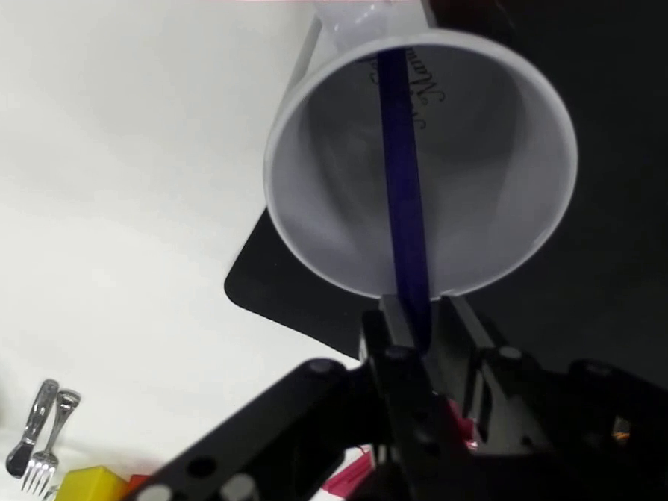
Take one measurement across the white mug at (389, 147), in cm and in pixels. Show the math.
True size ≈ 8.5 cm
Endpoints: (278, 109), (566, 208)
Apparent size = √((566 − 278)² + (208 − 109)²) = 305 px
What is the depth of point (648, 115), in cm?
22.6
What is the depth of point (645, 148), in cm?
23.6
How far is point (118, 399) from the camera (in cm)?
42.2
